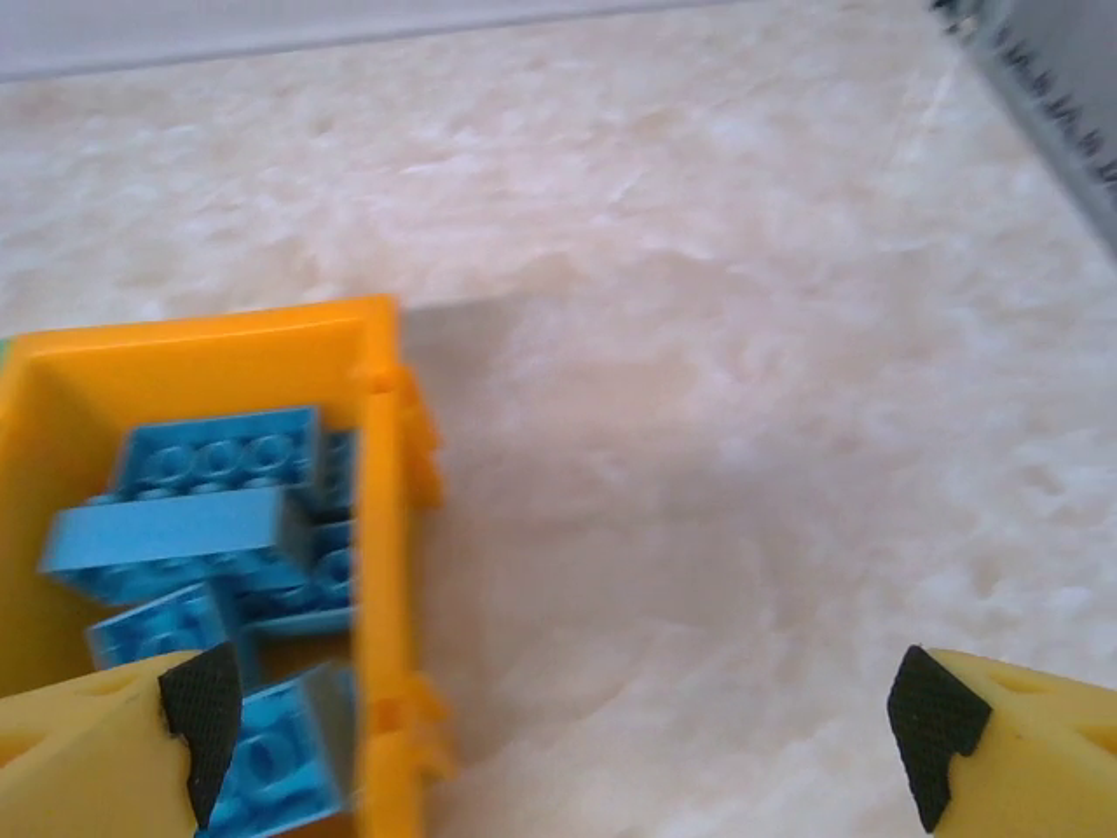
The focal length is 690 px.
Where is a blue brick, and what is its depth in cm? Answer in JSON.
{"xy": [273, 446], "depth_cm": 22.5}
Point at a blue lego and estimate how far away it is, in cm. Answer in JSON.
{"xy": [126, 554], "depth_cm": 18.9}
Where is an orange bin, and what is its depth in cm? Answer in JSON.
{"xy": [79, 388], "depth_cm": 21.4}
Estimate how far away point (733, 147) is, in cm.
35.9
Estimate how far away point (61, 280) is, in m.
0.334
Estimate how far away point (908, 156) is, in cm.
34.8
